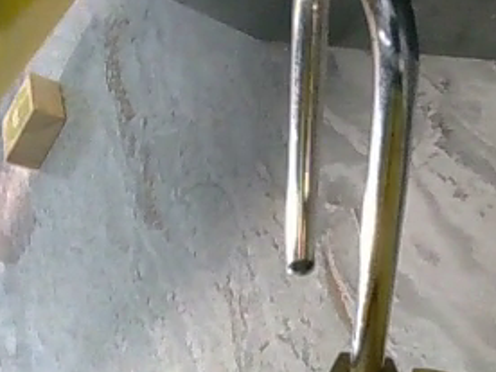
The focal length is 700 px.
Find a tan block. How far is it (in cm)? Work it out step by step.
Position in the image: (33, 121)
Edge pixels: (12, 164), (54, 81)
Size in the image = √((54 − 12)² + (164 − 81)²) = 93 px
Actual size ≈ 4.0 cm
Depth = focal length × actual size / size in the image = 700 × 4.0 / 93 = 30.1 cm
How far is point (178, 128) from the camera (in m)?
0.21
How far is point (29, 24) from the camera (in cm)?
8.6
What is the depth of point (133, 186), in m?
0.23
